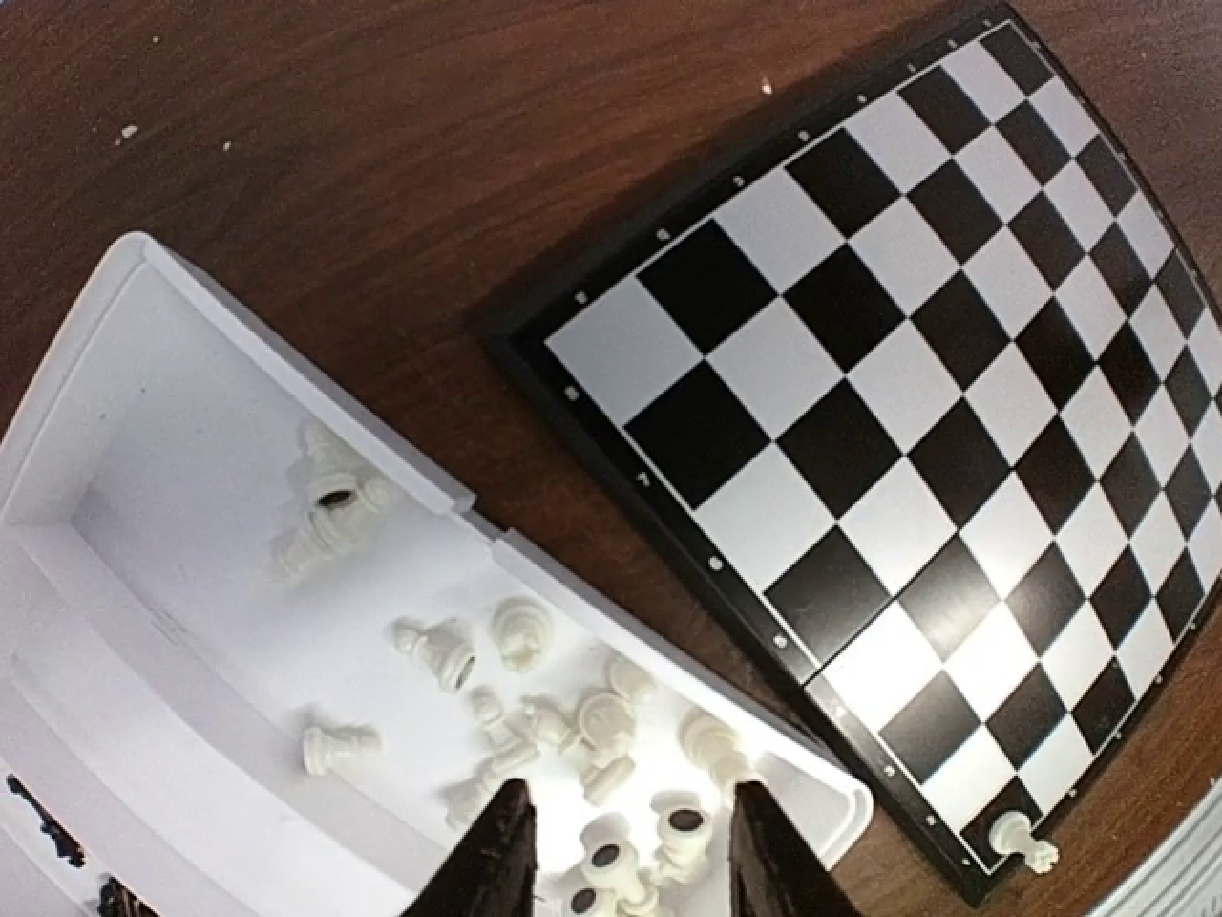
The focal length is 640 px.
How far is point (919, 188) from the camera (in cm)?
19.2
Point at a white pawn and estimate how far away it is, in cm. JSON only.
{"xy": [1012, 830], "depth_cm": 18.6}
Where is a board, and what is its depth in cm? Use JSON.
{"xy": [892, 377], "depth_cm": 18.9}
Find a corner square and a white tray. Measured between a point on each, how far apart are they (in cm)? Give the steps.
Corner square: pixel (697, 430), depth ≈ 18.3 cm
White tray: pixel (167, 673), depth ≈ 15.8 cm
Gap across the image ≈ 17.9 cm
Depth gap = 18.3 − 15.8 = 2.5 cm
Straight-line distance = √(gap across the image² + depth gap²) = √(17.9² + 2.5²) = 18.1 cm
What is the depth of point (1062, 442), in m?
0.196
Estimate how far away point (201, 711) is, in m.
0.157
